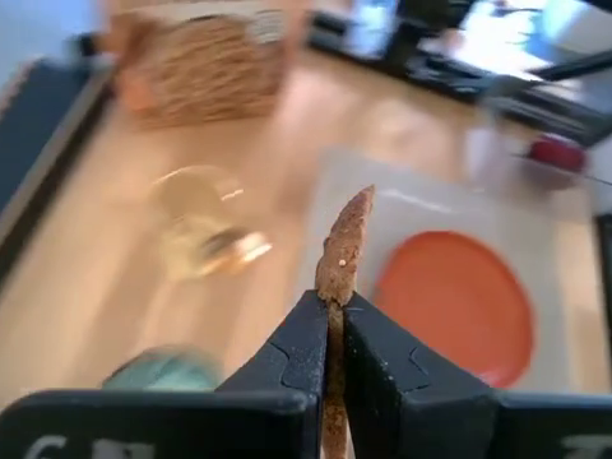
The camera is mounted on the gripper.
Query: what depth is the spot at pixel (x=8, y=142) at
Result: 0.475 m.
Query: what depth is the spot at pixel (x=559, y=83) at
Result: 0.685 m.
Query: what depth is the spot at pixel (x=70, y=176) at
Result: 0.478 m.
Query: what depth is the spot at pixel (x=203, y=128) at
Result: 0.553 m.
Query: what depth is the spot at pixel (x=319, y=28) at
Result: 0.674 m.
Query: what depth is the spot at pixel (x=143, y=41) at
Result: 0.427 m.
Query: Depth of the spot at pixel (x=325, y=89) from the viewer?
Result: 0.636 m.
